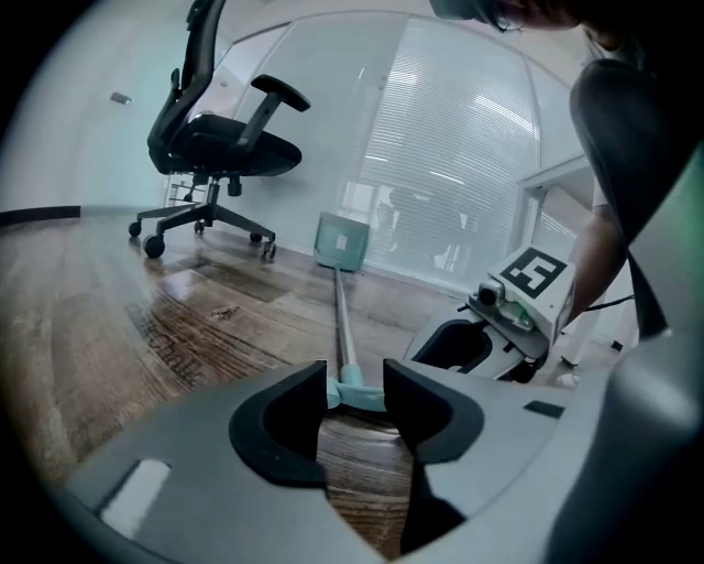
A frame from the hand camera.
Find a teal pan. Give the pixel, then the depth in cm. Don't guess: give "not visible" if it isn't shown.

(340,239), 76 cm

